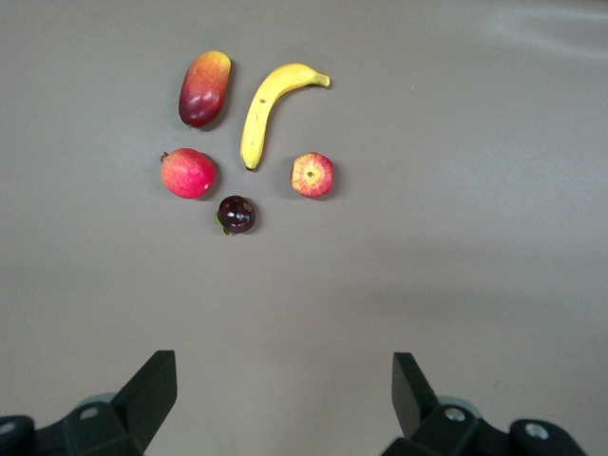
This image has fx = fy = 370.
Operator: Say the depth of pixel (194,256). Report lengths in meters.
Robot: roughly 0.626m
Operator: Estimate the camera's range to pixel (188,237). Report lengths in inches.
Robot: roughly 24.5in
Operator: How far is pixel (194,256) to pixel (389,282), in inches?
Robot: roughly 13.1in
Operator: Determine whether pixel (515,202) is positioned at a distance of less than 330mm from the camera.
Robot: no
